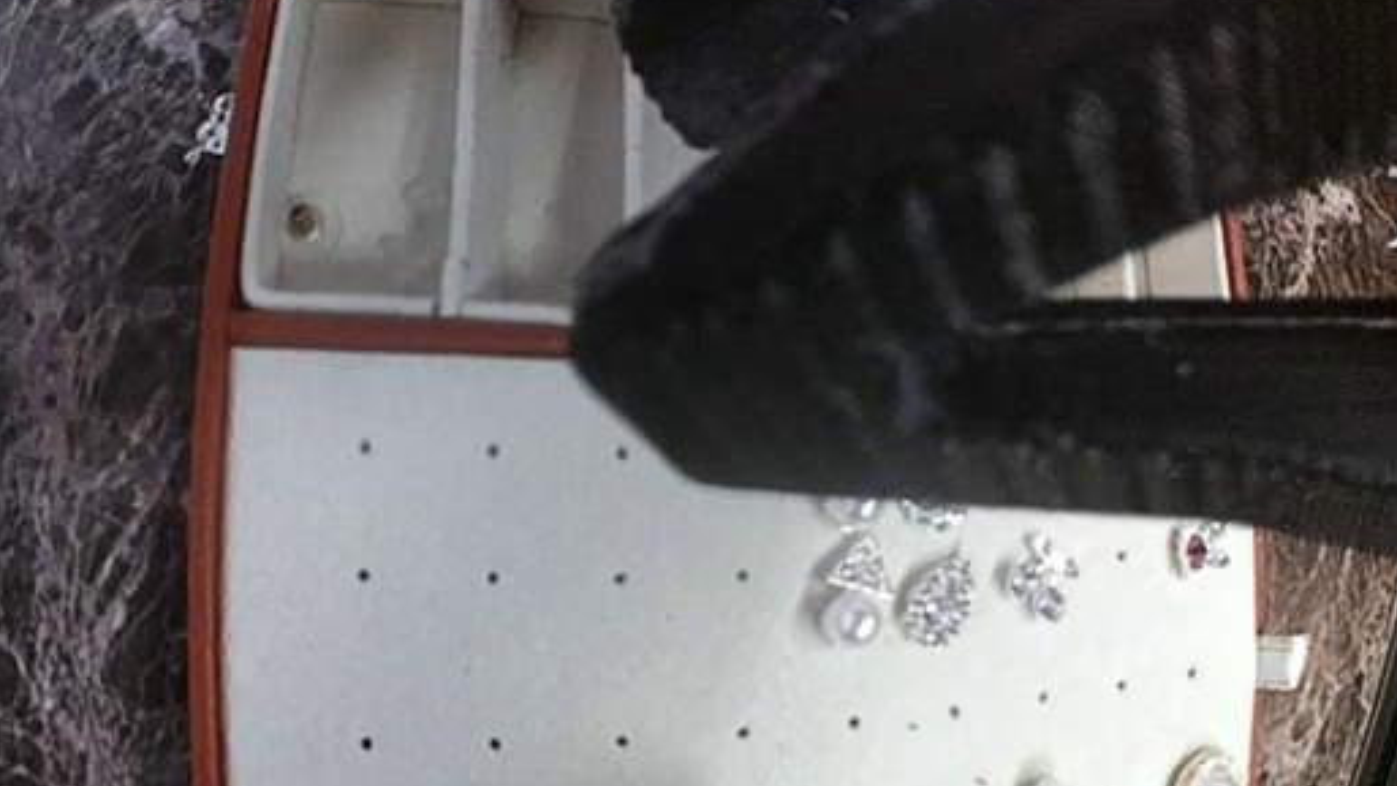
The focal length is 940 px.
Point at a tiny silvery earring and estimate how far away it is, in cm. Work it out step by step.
Location: (939, 610)
Opposite edges: (921, 642), (963, 559)
Apparent size = sqrt((963 - 921)^2 + (642 - 559)^2) = 93 px
Actual size ≈ 1.2 cm
Depth = focal length * actual size / apparent size = 940 * 1.2 / 93 = 12.1 cm
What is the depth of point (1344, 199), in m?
0.182
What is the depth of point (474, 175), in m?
0.109
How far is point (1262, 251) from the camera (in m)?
0.169
